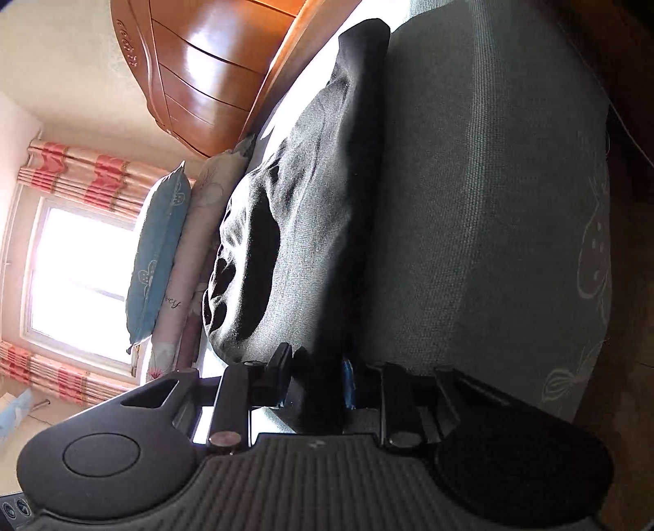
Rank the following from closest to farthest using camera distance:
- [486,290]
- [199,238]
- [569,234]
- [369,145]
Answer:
[569,234], [486,290], [369,145], [199,238]

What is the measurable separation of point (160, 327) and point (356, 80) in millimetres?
1111

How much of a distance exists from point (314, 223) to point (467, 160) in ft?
0.306

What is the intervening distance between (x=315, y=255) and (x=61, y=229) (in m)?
3.107

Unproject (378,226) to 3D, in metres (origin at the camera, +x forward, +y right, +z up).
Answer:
(0.153, 0.031, 0.027)

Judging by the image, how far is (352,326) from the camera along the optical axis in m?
0.151

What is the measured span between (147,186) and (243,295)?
8.121 ft

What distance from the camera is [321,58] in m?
0.417

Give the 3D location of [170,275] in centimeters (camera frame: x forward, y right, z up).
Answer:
(102.7, -53.9, 1.0)

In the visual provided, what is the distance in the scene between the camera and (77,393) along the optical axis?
2.100 meters

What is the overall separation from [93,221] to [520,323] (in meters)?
3.049

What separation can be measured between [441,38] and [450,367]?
0.176 m

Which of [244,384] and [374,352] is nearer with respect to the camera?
[244,384]

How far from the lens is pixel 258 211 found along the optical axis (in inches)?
10.00

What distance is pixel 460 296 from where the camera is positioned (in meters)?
0.105

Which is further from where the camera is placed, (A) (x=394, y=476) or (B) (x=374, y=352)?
(B) (x=374, y=352)

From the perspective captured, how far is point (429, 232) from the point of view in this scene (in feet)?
0.406

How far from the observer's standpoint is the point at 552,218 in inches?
3.03

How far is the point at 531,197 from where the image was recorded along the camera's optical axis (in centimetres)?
8.5

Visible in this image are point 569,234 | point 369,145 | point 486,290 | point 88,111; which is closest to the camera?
point 569,234

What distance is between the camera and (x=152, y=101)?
1.145 metres

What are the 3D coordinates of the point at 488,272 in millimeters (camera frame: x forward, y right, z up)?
(97, 61, 2)

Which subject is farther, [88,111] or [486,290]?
[88,111]
